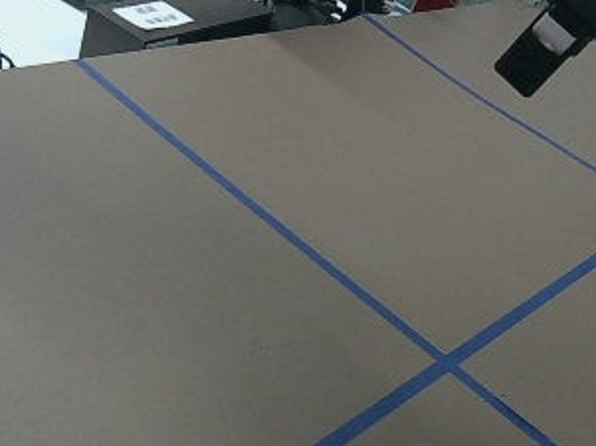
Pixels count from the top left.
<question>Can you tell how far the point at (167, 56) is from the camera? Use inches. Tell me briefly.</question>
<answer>The point at (167, 56) lies at roughly 32.4 inches from the camera.</answer>
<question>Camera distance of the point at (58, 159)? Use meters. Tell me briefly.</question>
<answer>The estimated depth of the point at (58, 159) from the camera is 0.637 meters.</answer>
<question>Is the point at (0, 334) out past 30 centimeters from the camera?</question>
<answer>Yes</answer>
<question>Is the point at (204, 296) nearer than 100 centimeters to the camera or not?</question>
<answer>Yes</answer>
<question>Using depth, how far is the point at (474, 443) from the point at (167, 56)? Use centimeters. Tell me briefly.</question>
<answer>The point at (167, 56) lies at a distance from the point at (474, 443) of about 45.6 centimeters.</answer>
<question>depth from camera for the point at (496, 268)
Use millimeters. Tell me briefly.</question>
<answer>From the viewpoint of this photo, the point at (496, 268) is 700 millimeters away.</answer>
